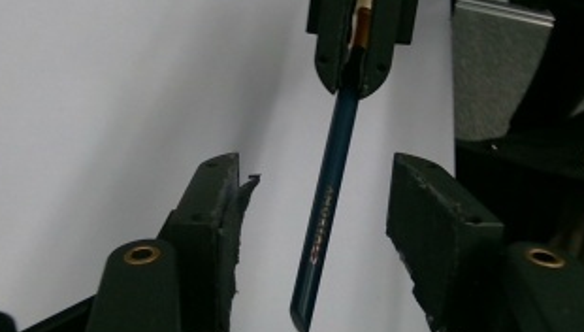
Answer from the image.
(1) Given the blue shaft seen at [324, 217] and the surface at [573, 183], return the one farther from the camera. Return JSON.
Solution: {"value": "surface at [573, 183]"}
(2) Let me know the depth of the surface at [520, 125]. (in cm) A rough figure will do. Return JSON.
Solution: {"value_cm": 51}
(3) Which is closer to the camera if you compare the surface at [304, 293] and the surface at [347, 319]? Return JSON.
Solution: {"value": "surface at [304, 293]"}
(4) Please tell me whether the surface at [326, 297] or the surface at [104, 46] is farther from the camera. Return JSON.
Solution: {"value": "surface at [104, 46]"}
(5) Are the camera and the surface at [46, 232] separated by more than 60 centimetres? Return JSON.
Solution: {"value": false}
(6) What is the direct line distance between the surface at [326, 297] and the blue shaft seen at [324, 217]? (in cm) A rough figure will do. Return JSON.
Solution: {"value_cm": 14}
